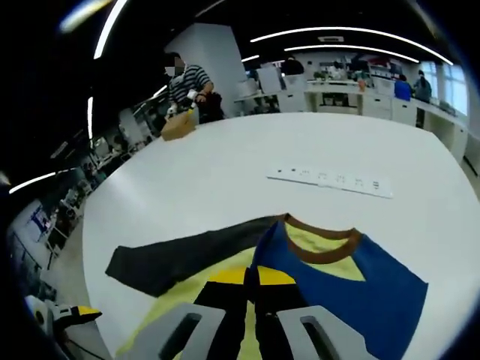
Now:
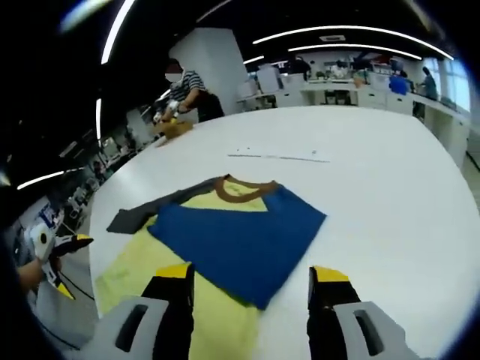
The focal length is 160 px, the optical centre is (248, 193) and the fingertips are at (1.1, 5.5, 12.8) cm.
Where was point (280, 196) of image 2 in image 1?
[367, 252]
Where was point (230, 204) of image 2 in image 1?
[311, 266]
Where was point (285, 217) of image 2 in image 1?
[385, 288]
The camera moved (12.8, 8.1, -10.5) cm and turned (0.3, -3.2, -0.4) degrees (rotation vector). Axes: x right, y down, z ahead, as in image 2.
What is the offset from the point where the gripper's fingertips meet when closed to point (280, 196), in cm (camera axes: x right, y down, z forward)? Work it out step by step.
Same point in image 1: (367, 252)
Lens distortion: too large to triangulate
Depth by eye: about 26.3 cm
Right of the camera = (x - centre x) * depth / focal length = (280 - 248) * 26.3 / 160 = 5.3 cm
Down from the camera = (y - centre y) * depth / focal length = (196 - 193) * 26.3 / 160 = 0.5 cm
From the fingertips = (right, down, depth) - fingertips = (5.3, 0.5, 26.3) - (1.1, 5.5, 12.8) = (4.2, -5.0, 13.5) cm
Between the fingers? no
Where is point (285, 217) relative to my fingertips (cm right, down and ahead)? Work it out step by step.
Same point in image 1: (385, 288)
Lens distortion: too large to triangulate
Depth by eye: about 22.6 cm
Right of the camera: about 5.4 cm
Down from the camera: about 3.5 cm
From the fingertips = (right, down, depth) - fingertips = (5.4, 3.5, 22.6) - (1.1, 5.5, 12.8) = (4.3, -2.0, 9.8) cm
Between the fingers? no
